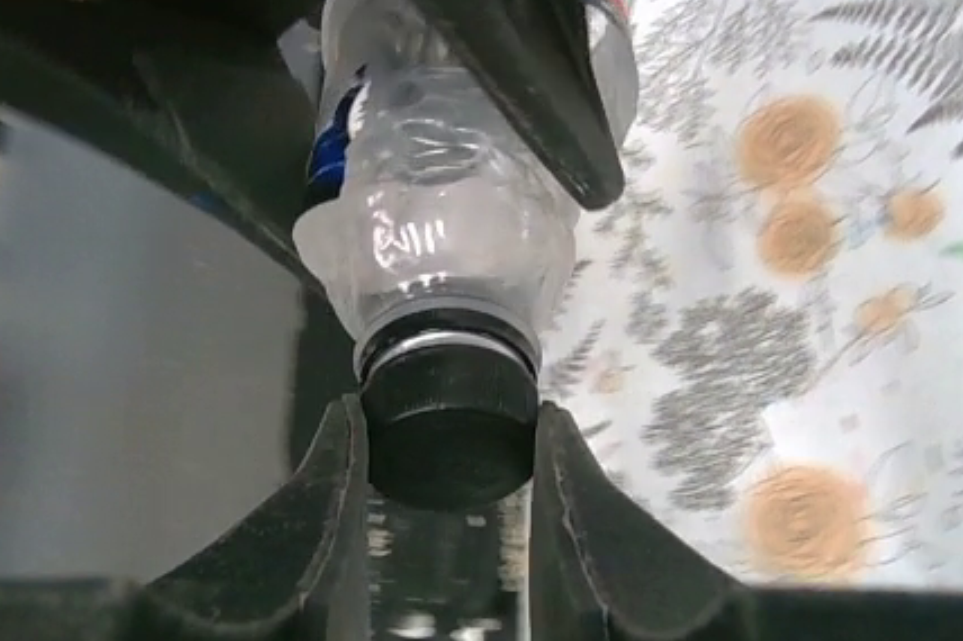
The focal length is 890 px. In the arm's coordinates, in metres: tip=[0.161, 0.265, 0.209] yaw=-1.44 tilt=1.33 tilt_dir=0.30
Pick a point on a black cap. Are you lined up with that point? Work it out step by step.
Black cap: at (453, 405)
Spot straight below the gripper: (462, 427)
Error right in the picture ~ 0.009 m
Error up in the picture ~ -0.001 m
Picture right, in the arm's axes = (cos(yaw), sin(yaw)) = (cos(-1.44), sin(-1.44)) = (0.130, -0.991)
Picture up, in the arm's axes = (-sin(yaw), cos(yaw)) = (0.991, 0.130)
Move = error right * picture right + error up * picture up = 0.009 * (0.130, -0.991) + (-0.001) * (0.991, 0.130) = (0.000, -0.009) m
Target = tip + move = (0.161, 0.265) + (0.000, -0.009) = (0.161, 0.256) m
Distance to move = sqrt(0.000**2 + (-0.009)**2) = 0.009 m
Lined up (within 0.02 m)? 0.009 < 0.02, so yes
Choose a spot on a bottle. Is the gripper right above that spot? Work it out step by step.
Bottle: at (437, 226)
Spot straight below the gripper: (462, 427)
Error right in the picture ~ 0.003 m
Error up in the picture ~ 0.032 m
Picture right, in the arm's axes = (cos(yaw), sin(yaw)) = (cos(-1.44), sin(-1.44)) = (0.130, -0.991)
Picture up, in the arm's axes = (-sin(yaw), cos(yaw)) = (0.991, 0.130)
Move = error right * picture right + error up * picture up = 0.003 * (0.130, -0.991) + 0.032 * (0.991, 0.130) = (0.032, 0.001) m
Target = tip + move = (0.161, 0.265) + (0.032, 0.001) = (0.193, 0.266) m
Distance to move = sqrt(0.032**2 + 0.001**2) = 0.032 m
Lined up (within 0.02 m)? 0.032 >= 0.02, so no
